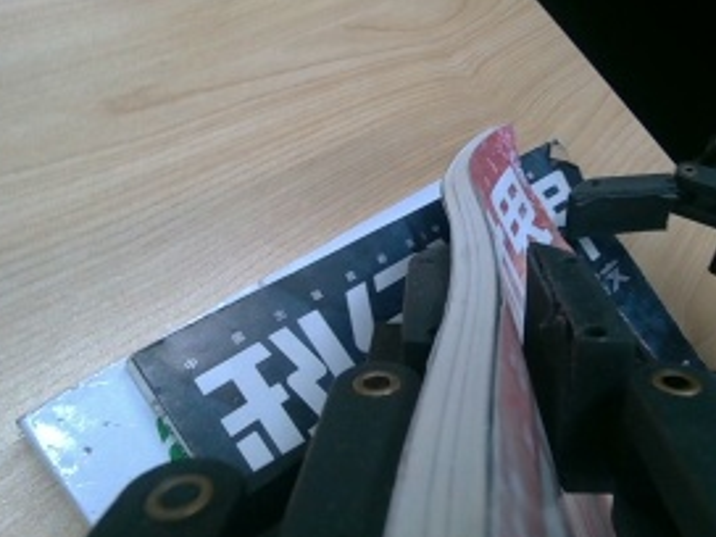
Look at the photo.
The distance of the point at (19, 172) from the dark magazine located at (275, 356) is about 3.6 inches.
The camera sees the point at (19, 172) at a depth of 6.9 inches.
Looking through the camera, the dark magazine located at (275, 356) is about 6.0 inches away.
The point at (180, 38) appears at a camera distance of 8.7 inches.
